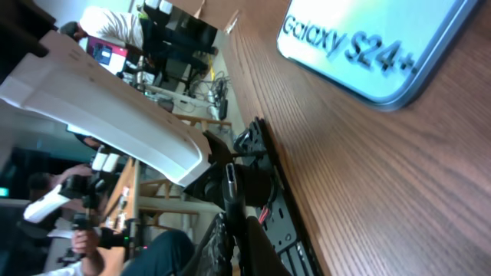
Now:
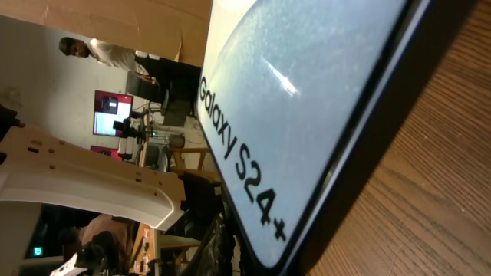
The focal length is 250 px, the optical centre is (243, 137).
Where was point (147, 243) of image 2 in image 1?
[125, 201]
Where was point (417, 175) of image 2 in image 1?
[478, 175]
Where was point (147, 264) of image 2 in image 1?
[123, 221]
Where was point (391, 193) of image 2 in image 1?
[440, 189]
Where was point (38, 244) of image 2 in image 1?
[4, 185]
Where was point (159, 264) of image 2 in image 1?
[135, 223]
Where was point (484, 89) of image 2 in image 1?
out of view
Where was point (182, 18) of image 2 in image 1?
out of view
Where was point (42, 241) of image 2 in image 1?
[9, 182]
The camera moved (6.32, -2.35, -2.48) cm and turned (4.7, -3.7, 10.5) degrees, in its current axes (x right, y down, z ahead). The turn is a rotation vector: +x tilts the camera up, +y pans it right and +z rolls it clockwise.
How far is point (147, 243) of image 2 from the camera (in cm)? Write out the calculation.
Same point in image 1: (125, 201)
Lens distortion: small
With the camera's turn undone = (125, 201) rotated by (-4.7, 3.7, -10.5) degrees = (156, 240)
Disparity in x = 156 − 147 = 9 px, too small to triangulate
Depth by eye ≈ 142.3 cm
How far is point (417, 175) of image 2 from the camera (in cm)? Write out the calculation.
Same point in image 1: (478, 175)
Lens distortion: small
With the camera's turn undone = (478, 175) rotated by (-4.7, 3.7, -10.5) degrees = (518, 151)
Disparity in x = 518 − 417 = 101 px
Pixels from centre = 518 − 243 = 275 px
Depth = (focal length × move right − pixels from centre × move ahead) ÷ disparity = (250 × 6.32 − 275 × (-2.48)) ÷ 101 = (1580 − (-682)) ÷ 101 = 2262 ÷ 101 = 22.4 cm
